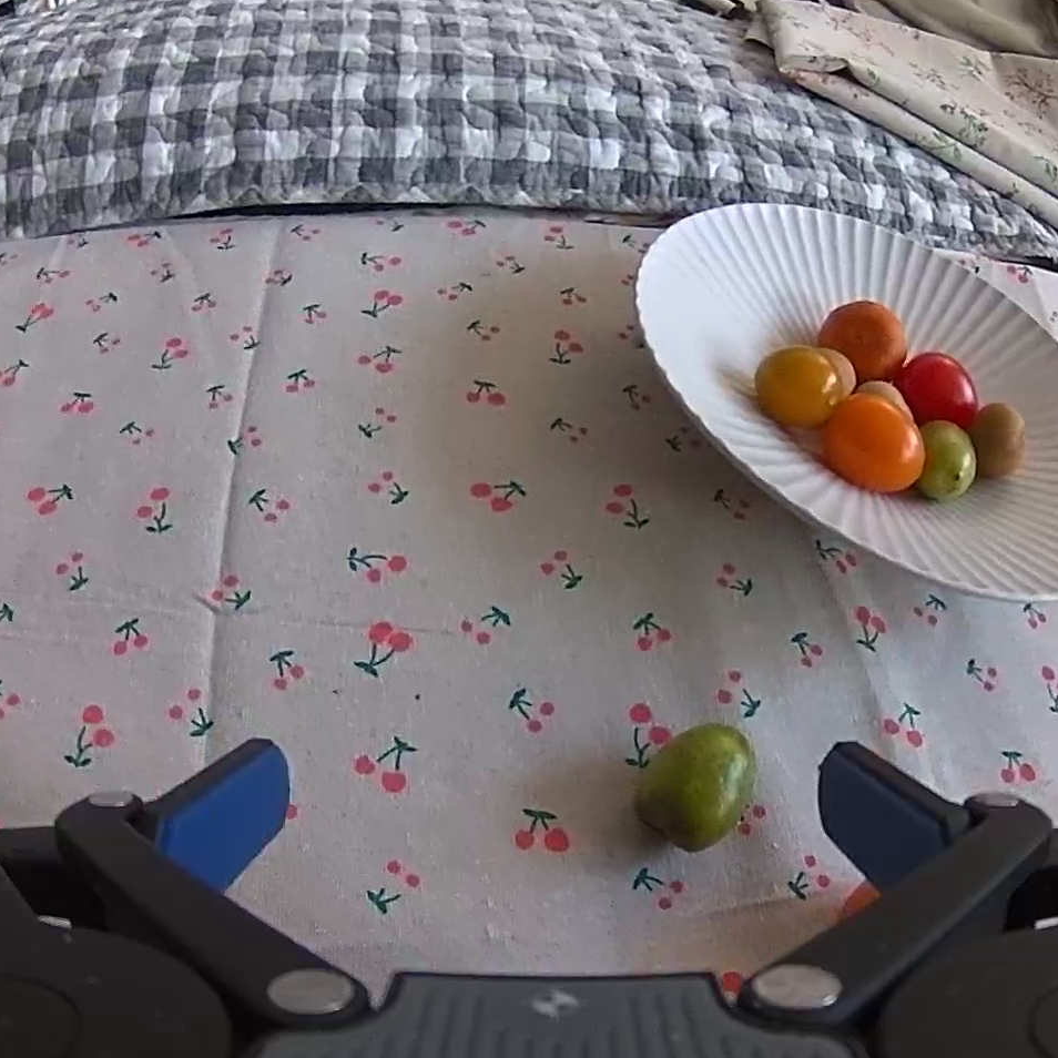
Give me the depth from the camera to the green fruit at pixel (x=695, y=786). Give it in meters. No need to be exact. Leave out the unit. 0.19
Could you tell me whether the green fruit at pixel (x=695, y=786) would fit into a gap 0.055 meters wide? Yes.
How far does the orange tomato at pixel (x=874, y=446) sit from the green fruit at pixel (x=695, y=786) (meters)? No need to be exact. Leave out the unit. 0.14
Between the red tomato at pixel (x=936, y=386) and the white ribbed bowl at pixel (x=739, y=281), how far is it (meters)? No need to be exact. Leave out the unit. 0.09
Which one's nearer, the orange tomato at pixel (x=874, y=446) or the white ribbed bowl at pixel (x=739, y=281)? orange tomato
